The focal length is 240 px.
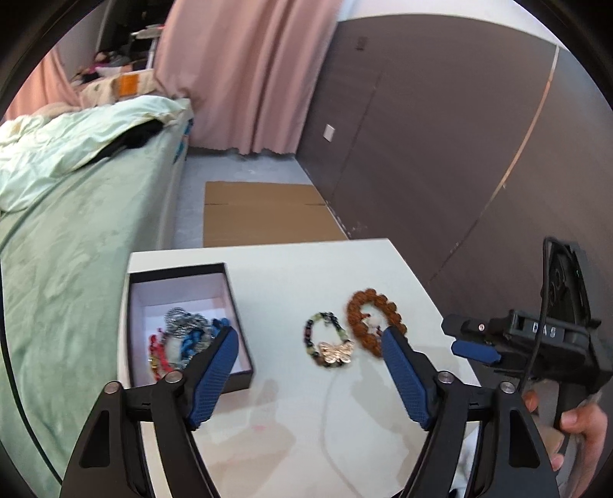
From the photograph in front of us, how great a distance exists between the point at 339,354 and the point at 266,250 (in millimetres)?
177

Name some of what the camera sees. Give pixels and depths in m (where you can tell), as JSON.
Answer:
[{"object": "brown bead bracelet", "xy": [370, 318]}, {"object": "black box", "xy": [226, 290], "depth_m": 0.219}, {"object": "white table", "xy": [276, 414], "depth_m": 0.192}, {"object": "butterfly bracelet", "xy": [330, 345]}]

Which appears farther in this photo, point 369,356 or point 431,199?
point 431,199

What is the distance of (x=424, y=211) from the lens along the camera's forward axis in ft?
2.393

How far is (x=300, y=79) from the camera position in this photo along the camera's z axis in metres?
1.158

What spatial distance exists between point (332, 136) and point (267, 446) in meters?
1.393

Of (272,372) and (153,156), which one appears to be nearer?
(272,372)

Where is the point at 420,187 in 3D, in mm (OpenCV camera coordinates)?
(394, -277, 730)

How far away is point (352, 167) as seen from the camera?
3.529 feet

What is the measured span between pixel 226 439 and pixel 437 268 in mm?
748

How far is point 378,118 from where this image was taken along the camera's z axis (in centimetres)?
85.9

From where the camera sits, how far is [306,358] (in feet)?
0.796

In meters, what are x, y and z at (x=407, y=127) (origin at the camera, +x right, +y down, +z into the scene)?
(0.378, -0.527, 0.727)

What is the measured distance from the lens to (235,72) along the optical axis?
0.998 metres

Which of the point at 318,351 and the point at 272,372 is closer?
the point at 272,372

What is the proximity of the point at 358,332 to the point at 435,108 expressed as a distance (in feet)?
2.629

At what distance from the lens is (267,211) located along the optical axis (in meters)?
1.147

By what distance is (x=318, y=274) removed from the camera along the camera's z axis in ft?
1.084
